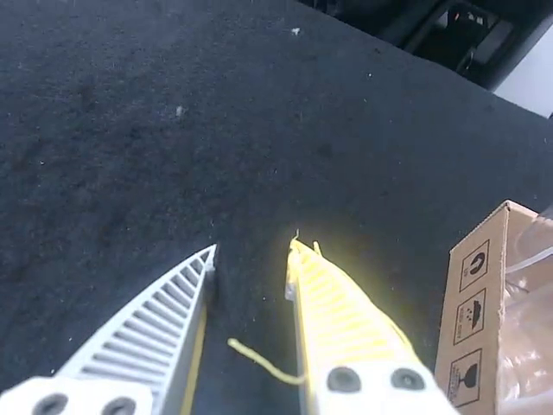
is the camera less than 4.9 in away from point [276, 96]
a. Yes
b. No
b. No
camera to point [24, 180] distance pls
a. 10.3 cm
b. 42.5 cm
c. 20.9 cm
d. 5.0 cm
c. 20.9 cm
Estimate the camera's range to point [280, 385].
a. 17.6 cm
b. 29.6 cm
a. 17.6 cm
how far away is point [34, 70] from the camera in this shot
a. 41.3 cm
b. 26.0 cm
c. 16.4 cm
b. 26.0 cm
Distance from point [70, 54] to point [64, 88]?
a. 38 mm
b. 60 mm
a. 38 mm
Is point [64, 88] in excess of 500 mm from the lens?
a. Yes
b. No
b. No
